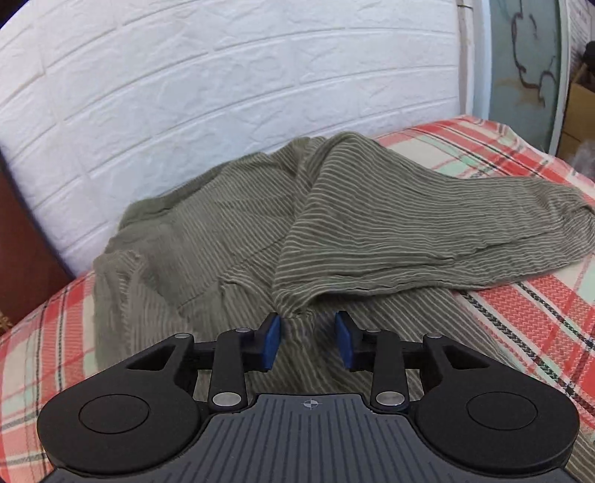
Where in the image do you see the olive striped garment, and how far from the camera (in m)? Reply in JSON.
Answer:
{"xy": [334, 222], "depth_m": 0.191}

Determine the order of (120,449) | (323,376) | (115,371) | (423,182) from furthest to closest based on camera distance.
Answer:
(423,182) > (323,376) > (115,371) > (120,449)

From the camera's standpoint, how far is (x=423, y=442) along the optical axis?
4.7 centimetres

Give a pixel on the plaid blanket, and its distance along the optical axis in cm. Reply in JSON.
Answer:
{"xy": [520, 308], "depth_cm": 16.5}

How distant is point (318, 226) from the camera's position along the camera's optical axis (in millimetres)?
186

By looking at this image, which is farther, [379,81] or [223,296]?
[379,81]

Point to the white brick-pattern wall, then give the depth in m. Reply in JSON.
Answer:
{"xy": [223, 74], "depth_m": 0.274}

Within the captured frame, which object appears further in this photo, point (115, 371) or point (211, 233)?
point (211, 233)

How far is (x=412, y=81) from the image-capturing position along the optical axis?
406 millimetres

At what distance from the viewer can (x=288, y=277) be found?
0.161 metres

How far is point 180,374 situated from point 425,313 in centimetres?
14.6

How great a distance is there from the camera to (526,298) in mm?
169

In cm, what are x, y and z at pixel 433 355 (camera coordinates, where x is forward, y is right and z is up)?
(7.8, 4.0, -3.3)

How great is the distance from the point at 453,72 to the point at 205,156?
0.517 metres

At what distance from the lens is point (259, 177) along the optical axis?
290 mm

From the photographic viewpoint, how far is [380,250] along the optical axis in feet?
0.626

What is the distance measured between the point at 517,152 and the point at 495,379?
0.412 m

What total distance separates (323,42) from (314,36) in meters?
0.017

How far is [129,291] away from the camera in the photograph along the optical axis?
188 millimetres

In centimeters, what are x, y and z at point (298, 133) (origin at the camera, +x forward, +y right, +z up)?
(37.1, -1.3, 16.7)
